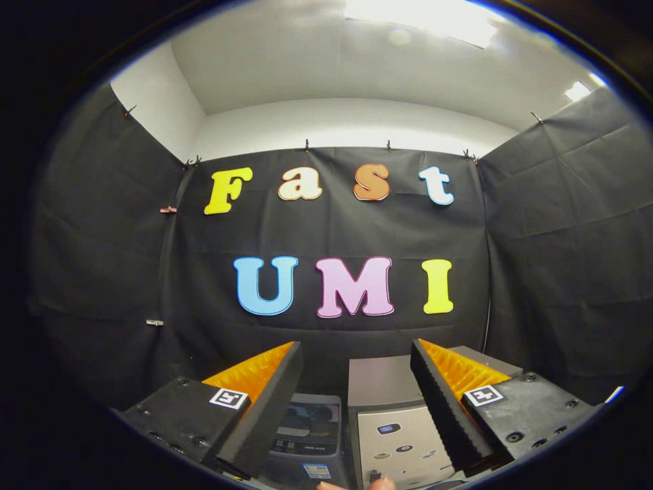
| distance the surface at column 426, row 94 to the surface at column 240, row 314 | 300.2cm |
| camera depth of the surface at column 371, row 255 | 105.6cm |
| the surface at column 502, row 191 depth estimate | 97.3cm |
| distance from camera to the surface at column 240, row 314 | 97.7cm |
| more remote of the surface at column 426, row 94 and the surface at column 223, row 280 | the surface at column 426, row 94 |
